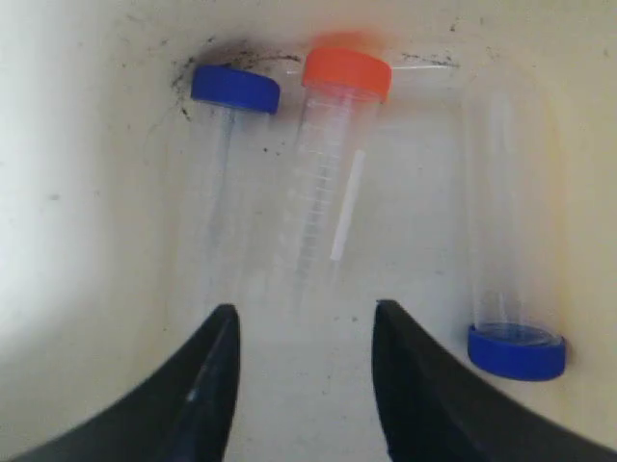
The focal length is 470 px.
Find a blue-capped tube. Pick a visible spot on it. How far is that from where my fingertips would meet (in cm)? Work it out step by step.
Where the fingertips would meet: pixel (304, 336), depth ≈ 12.0 cm
Blue-capped tube: pixel (234, 89), depth ≈ 18.5 cm
Forward = object depth - fingertip depth = 18.5 - 12.0 = 6.5 cm
Right of the fingertips ≈ -2.7 cm
Down from the fingertips ≈ -7.9 cm
Straight-line distance = sqrt(forward^2 + right^2 + down^2) = sqrt(6.5^2 + (-2.7)^2 + (-7.9)^2) = 10.6 cm
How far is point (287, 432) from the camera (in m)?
0.21
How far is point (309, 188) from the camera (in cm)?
20.8
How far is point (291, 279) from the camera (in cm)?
21.1
